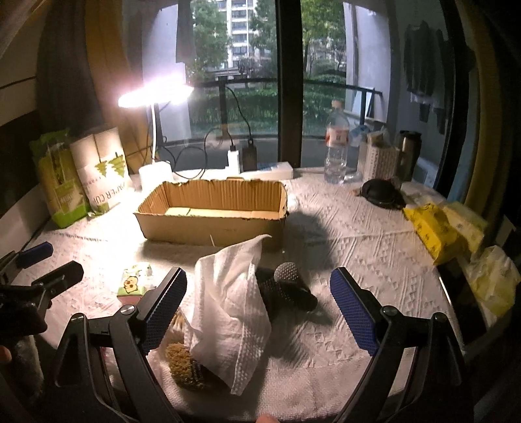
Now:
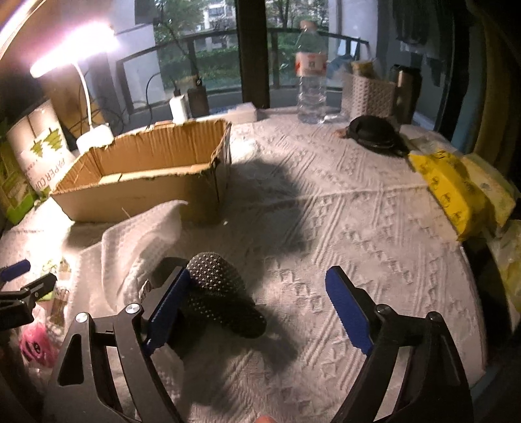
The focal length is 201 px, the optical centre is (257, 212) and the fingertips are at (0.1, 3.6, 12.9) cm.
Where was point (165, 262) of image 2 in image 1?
[259, 269]
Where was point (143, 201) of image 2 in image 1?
[231, 232]
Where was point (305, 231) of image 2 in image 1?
[333, 258]
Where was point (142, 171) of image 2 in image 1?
[210, 209]
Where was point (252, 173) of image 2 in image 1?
[297, 220]
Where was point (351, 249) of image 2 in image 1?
[360, 269]
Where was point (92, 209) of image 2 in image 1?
[177, 232]
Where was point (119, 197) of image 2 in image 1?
[211, 227]
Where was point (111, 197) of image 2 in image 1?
[206, 226]
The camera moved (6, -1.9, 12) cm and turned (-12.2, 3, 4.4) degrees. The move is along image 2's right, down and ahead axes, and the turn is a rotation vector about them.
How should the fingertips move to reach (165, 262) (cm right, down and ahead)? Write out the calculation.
Same point in image 1: (259, 269)
Lens distortion: too large to triangulate
Estimated depth ≈ 13.4 cm
Right of the camera ≈ -6.8 cm
Down from the camera ≈ 3.6 cm
From the fingertips = (right, down, depth) - fingertips = (-6.8, 3.6, 13.4) - (0.1, 3.6, 12.9) = (-6.9, 0.0, 0.5) cm
Is that point where the fingertips would close? no
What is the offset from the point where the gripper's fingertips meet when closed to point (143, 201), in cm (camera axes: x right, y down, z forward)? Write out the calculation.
Same point in image 1: (231, 232)
Lens distortion: too large to triangulate
Estimated depth ≈ 17.6 cm
Right of the camera ≈ -11.3 cm
Down from the camera ≈ -1.1 cm
From the fingertips = (right, down, depth) - fingertips = (-11.3, -1.1, 17.6) - (0.1, 3.6, 12.9) = (-11.4, -4.7, 4.7) cm
Is that point where the fingertips would close? no
